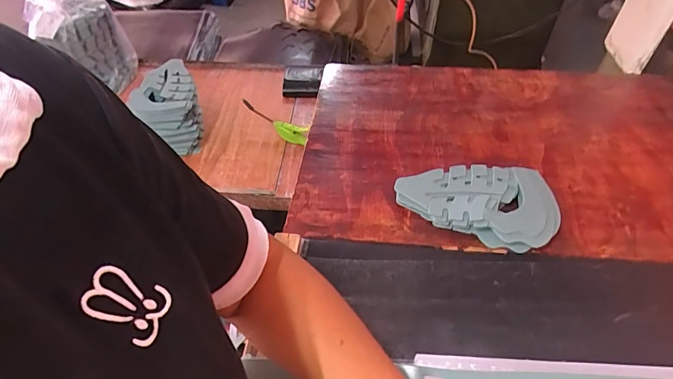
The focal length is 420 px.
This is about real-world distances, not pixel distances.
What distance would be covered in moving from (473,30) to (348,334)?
5.281 feet

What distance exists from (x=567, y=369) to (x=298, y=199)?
1.214ft

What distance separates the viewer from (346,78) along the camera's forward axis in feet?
2.67

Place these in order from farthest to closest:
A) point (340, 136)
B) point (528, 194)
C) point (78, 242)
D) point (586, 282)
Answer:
point (340, 136) > point (528, 194) > point (586, 282) > point (78, 242)

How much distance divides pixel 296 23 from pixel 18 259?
8.046ft

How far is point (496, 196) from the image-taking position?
21.97 inches

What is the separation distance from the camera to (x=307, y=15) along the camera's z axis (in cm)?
238.1

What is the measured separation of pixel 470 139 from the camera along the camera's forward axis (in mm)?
653

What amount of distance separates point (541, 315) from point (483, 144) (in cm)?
28.5

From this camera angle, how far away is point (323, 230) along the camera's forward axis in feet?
1.82

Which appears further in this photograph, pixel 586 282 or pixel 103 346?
pixel 586 282

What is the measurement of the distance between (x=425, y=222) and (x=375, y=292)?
0.432 feet

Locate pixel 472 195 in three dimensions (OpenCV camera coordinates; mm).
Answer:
(183, 8, 566)

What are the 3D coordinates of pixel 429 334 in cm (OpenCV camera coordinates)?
(10.0, 15.6, 45.0)

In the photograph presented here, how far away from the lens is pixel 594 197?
1.869 feet

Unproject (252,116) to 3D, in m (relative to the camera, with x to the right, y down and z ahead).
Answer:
(-0.204, -0.177, 1.019)

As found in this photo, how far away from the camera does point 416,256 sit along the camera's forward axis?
1.686 ft

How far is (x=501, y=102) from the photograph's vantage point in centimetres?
71.6

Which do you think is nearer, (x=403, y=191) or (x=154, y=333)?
(x=154, y=333)

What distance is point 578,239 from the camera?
525 millimetres

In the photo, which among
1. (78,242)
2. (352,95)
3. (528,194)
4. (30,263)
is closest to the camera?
(30,263)

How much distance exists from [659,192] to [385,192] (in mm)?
373
